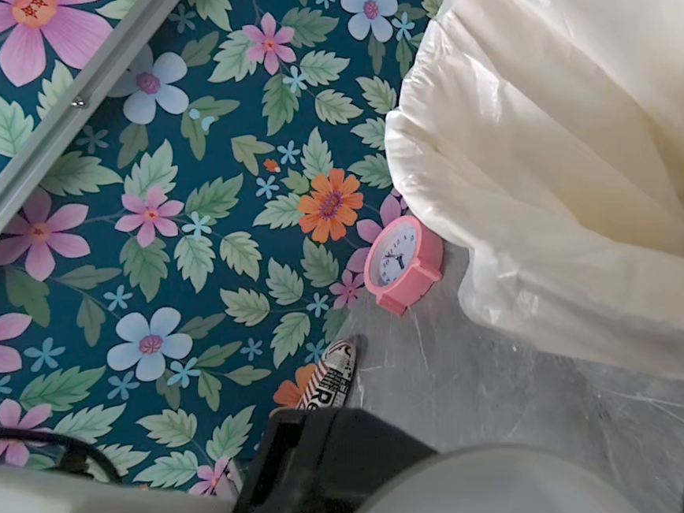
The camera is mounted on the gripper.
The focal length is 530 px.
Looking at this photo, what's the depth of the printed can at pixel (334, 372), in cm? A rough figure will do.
Roughly 69cm from the viewpoint.

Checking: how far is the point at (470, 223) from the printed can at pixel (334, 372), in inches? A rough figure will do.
Around 21in, point to point.

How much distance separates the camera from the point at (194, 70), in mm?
The camera is 696mm from the point at (194, 70).

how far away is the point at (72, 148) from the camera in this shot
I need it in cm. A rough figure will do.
The camera is 67cm from the point at (72, 148).

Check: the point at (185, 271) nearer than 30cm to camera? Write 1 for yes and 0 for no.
0

